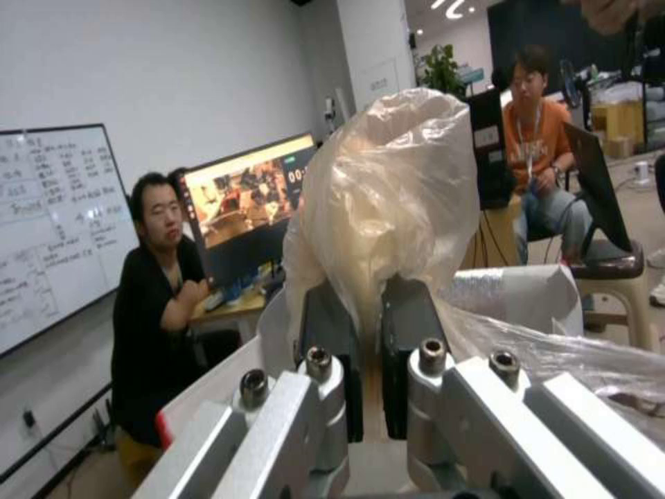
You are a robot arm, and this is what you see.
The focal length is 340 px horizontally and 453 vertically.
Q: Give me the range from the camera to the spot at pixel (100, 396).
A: 7.8 feet
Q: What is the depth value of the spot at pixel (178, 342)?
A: 5.0 feet
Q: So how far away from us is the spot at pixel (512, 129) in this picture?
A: 6.4 feet
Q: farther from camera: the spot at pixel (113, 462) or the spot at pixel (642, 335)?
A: The spot at pixel (113, 462)
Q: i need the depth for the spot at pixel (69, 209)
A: 6.9 feet
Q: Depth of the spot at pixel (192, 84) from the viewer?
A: 10.7 feet
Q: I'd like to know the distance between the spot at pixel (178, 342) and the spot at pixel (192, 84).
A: 7.9 feet
